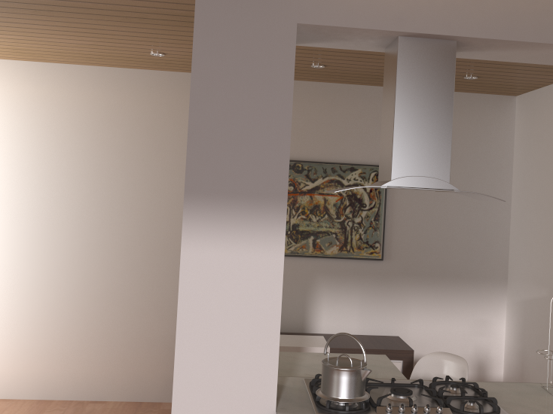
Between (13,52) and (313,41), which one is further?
(13,52)

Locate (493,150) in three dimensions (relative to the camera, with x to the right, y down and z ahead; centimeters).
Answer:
(186, -49, 565)

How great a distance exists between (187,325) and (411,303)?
3.40 meters

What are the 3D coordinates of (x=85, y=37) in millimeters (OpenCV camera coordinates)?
(-1244, -1109, 4382)

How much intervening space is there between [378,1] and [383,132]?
0.58m

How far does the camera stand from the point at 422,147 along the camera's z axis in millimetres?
2721

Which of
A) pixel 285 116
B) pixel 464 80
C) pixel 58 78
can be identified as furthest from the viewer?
pixel 58 78

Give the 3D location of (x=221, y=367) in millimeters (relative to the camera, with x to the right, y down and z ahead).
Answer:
(-209, 620, 2625)

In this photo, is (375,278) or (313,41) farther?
(375,278)

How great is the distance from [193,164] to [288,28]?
2.14ft

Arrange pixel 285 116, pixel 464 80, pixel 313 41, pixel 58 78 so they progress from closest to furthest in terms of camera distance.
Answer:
1. pixel 285 116
2. pixel 313 41
3. pixel 464 80
4. pixel 58 78

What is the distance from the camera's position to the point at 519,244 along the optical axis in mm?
5479

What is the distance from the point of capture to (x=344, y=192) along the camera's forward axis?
5578mm

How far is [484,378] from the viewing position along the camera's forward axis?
570 cm

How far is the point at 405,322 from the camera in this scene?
5.65m

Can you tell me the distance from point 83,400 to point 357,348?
88.8 inches

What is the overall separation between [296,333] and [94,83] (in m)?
2.62

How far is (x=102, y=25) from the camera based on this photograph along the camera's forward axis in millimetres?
4008

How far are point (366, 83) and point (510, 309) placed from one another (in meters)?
2.27

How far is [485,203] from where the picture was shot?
566cm

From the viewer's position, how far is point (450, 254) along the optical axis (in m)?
5.66

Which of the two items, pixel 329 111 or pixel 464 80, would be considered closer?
pixel 464 80

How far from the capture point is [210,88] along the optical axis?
2.59 m
